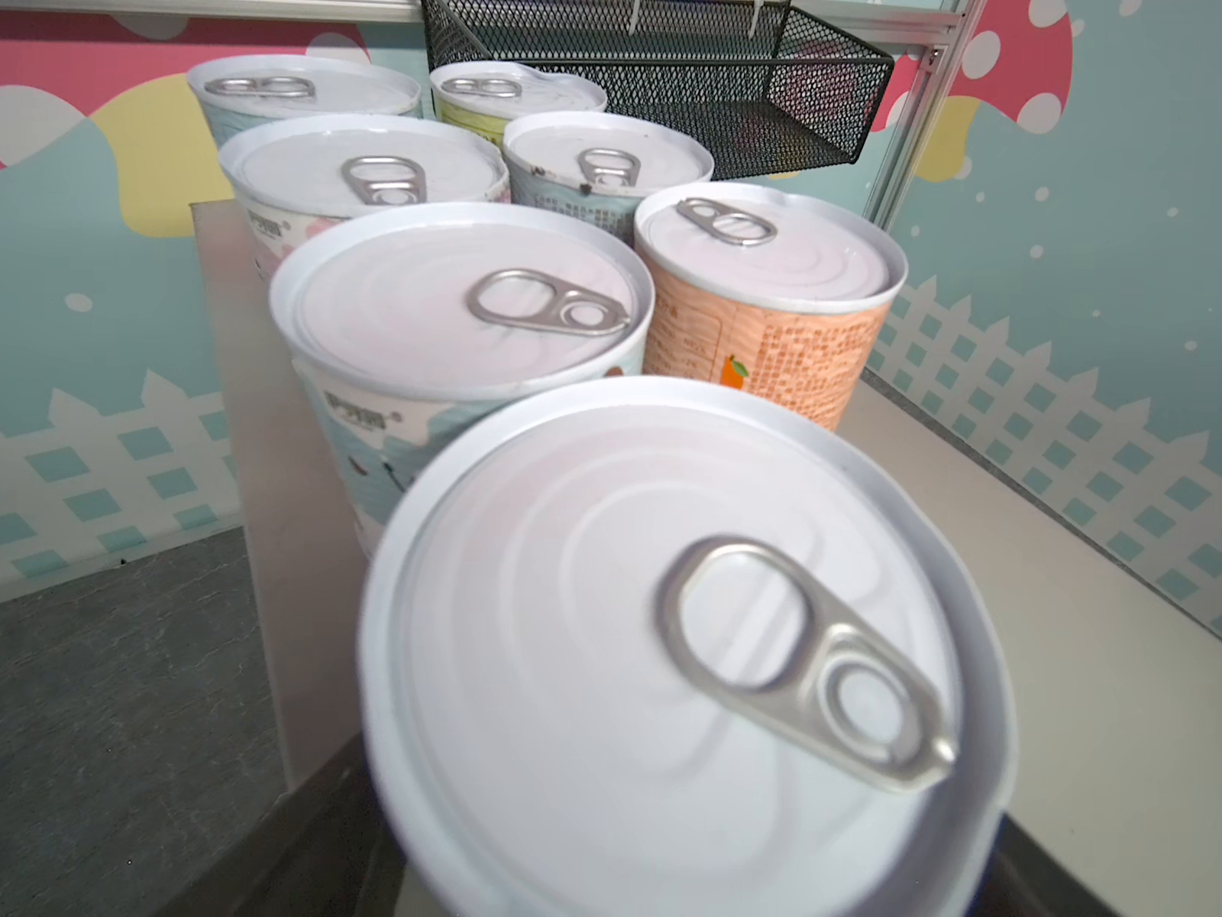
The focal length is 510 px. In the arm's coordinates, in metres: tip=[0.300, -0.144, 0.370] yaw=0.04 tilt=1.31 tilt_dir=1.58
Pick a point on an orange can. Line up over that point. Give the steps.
Orange can: at (776, 275)
Where the gripper would land: (636, 738)
Error right in the image: about 0.031 m
Error up in the image: about 0.087 m
Image right, in the arm's axes = (cos(yaw), sin(yaw)) = (cos(0.04), sin(0.04)) = (0.999, 0.040)
Image up, in the arm's axes = (-sin(yaw), cos(yaw)) = (-0.040, 0.999)
Move = error right * image right + error up * image up = 0.031 * (0.999, 0.040) + 0.087 * (-0.040, 0.999) = (0.027, 0.088) m
Goal = tip + move = (0.300, -0.144) + (0.027, 0.088) = (0.327, -0.056) m
Length of the move = sqrt(0.027^2 + 0.088^2) = 0.092 m
Lined up before the move (within 0.02 m)? 0.092 >= 0.02, so no
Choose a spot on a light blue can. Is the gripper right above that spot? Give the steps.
Light blue can: at (587, 160)
Where the gripper would land: (636, 738)
Error right in the image: about -0.021 m
Error up in the image: about 0.153 m
Image right, in the arm's axes = (cos(yaw), sin(yaw)) = (cos(0.04), sin(0.04)) = (0.999, 0.040)
Image up, in the arm's axes = (-sin(yaw), cos(yaw)) = (-0.040, 0.999)
Move = error right * image right + error up * image up = -0.021 * (0.999, 0.040) + 0.153 * (-0.040, 0.999) = (-0.027, 0.152) m
Goal = tip + move = (0.300, -0.144) + (-0.027, 0.152) = (0.273, 0.008) m
Length of the move = sqrt((-0.027)^2 + 0.152^2) = 0.154 m
Lined up (within 0.02 m)? 0.154 >= 0.02, so no
